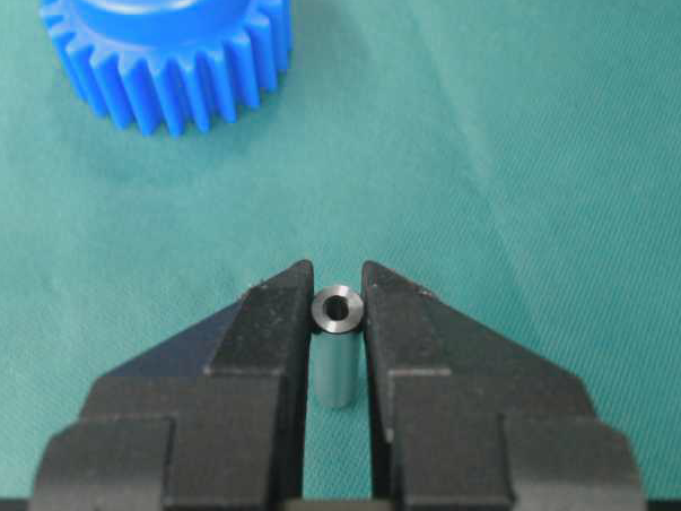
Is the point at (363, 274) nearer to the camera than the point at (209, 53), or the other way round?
Closer: the point at (363, 274)

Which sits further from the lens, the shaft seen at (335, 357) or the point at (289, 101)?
The point at (289, 101) is the farther one.

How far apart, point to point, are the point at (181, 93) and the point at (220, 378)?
15.5 centimetres

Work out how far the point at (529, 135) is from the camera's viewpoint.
Its depth is about 24.0 centimetres.

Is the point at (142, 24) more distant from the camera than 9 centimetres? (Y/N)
Y

